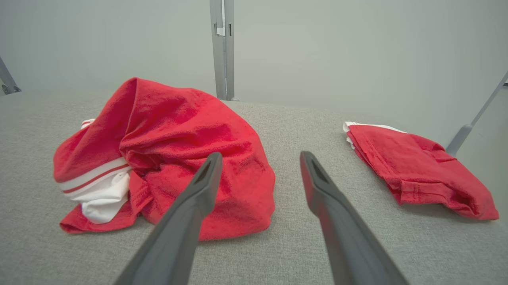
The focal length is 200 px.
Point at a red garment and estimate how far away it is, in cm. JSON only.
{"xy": [163, 125], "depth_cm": 18.8}
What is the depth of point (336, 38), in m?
0.602
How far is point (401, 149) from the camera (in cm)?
26.3
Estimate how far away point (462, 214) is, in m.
0.216
